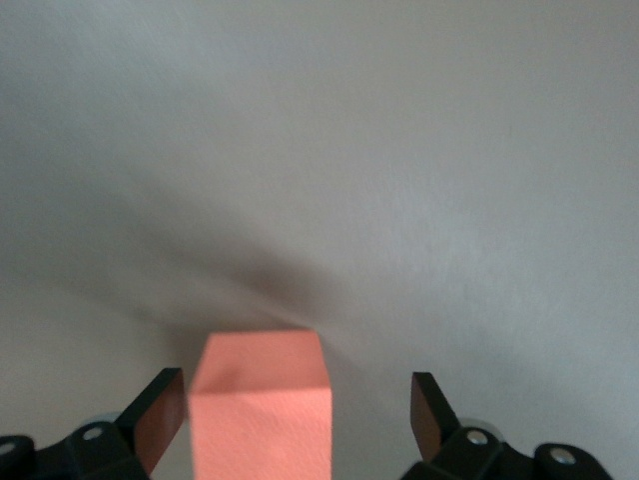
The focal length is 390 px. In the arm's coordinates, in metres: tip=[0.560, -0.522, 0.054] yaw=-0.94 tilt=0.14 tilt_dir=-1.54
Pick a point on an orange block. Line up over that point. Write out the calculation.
Orange block: pixel (262, 401)
Where the gripper would land: (298, 390)
Offset right in the image ~ -0.015 m
Offset up in the image ~ -0.002 m
Image right, in the arm's axes = (cos(yaw), sin(yaw)) = (cos(-0.94), sin(-0.94)) = (0.590, -0.808)
Image up, in the arm's axes = (-sin(yaw), cos(yaw)) = (0.808, 0.590)
Move = offset right * image right + offset up * image up = -0.015 * (0.590, -0.808) + (-0.002) * (0.808, 0.590) = (-0.010, 0.011) m
Target = tip + move = (0.560, -0.522) + (-0.010, 0.011) = (0.550, -0.511) m
Distance to move = sqrt((-0.010)**2 + 0.011**2) = 0.015 m
Lined up before moving (within 0.02 m)? 0.015 < 0.02, so yes
